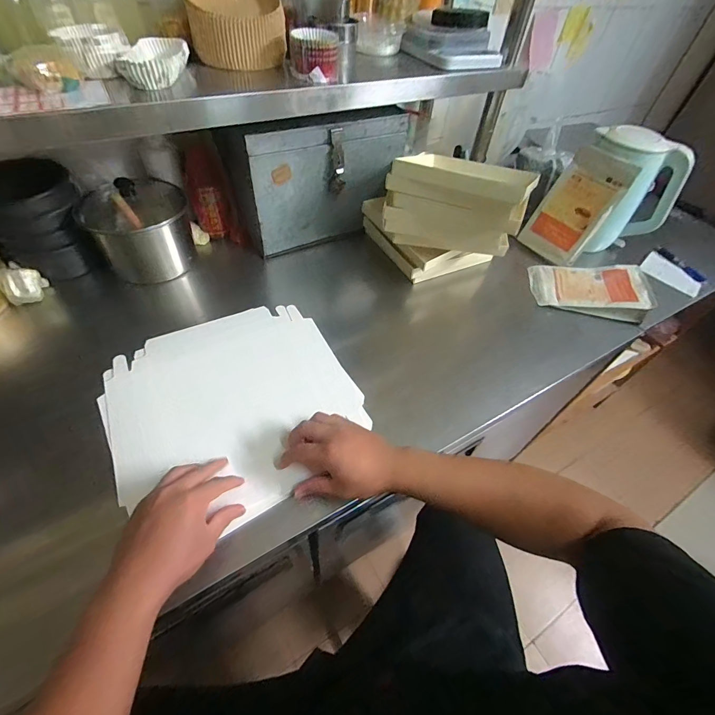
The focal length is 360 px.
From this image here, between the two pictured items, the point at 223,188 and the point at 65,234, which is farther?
the point at 223,188

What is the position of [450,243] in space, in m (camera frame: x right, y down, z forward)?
(0.176, -0.216, 0.683)

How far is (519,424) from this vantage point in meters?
1.095

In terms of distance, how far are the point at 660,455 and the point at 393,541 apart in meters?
1.195

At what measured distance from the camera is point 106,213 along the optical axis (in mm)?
714

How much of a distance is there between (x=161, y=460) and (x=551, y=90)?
147.1 centimetres

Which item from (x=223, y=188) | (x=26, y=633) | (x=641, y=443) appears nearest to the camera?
(x=223, y=188)

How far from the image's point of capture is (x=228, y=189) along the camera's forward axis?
0.777 meters

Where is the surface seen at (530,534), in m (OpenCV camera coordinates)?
(0.196, 0.200, 0.407)

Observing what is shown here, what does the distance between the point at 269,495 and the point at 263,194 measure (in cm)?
54.3

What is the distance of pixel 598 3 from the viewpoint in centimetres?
105.0

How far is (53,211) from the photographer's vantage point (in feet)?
2.142

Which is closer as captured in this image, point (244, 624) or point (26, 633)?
point (244, 624)

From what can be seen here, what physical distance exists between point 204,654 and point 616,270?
1282 millimetres

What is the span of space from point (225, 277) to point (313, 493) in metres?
0.632

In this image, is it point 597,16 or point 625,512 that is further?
point 597,16

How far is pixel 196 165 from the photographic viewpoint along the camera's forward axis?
0.719 m

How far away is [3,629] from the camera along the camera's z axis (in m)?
1.127

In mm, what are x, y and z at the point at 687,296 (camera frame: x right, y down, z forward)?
(758, -140, 827)

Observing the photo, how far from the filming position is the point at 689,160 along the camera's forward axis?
28.60 inches

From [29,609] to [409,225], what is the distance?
1721 millimetres

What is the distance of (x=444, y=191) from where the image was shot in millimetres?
599

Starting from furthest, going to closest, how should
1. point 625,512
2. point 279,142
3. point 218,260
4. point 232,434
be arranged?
1. point 218,260
2. point 279,142
3. point 232,434
4. point 625,512
